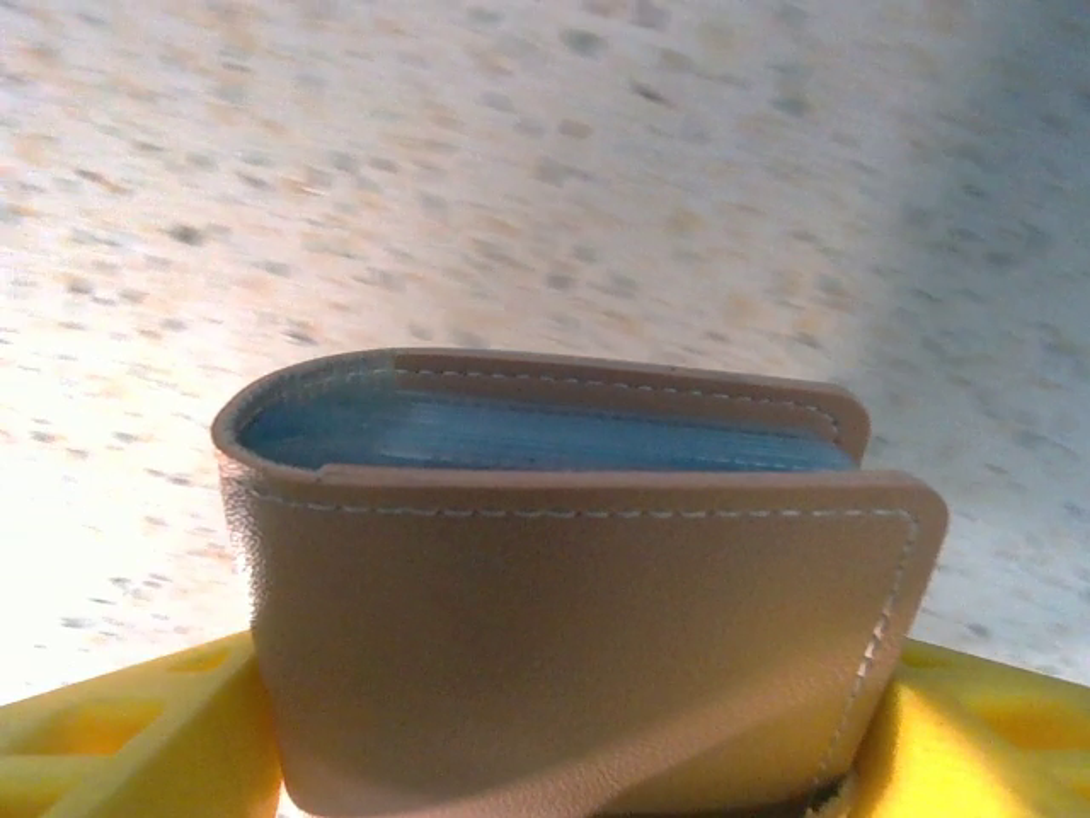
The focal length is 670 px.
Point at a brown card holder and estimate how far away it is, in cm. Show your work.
Location: (566, 639)
Edge pixels: (253, 581), (924, 587)
Span in the image = √((924 - 253)² + (587 - 581)²) = 671 px
Physical span ≈ 6.5 cm
Distance = focal length · physical span / span in the image = 670 · 6.5 / 671 = 6.5 cm
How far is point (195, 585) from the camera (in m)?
0.14
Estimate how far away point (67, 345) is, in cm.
11.8
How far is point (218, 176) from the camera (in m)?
0.11
